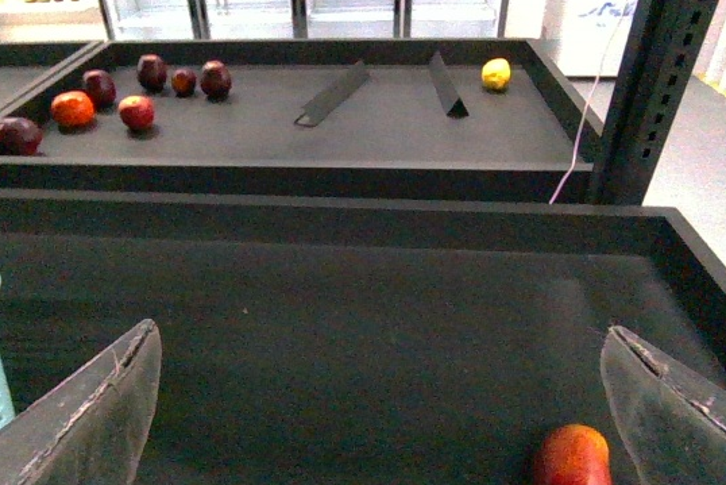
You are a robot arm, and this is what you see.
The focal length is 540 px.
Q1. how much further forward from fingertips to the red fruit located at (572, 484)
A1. Depth-wise, along the approach, the red fruit located at (572, 484) lies in front of the fingers by 0.20 metres.

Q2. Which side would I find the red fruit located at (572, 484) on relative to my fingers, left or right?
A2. With respect to the fingers, the red fruit located at (572, 484) is located on the right.

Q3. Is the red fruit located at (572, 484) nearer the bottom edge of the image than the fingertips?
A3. Yes.

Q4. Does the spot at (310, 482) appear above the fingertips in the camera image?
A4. No.

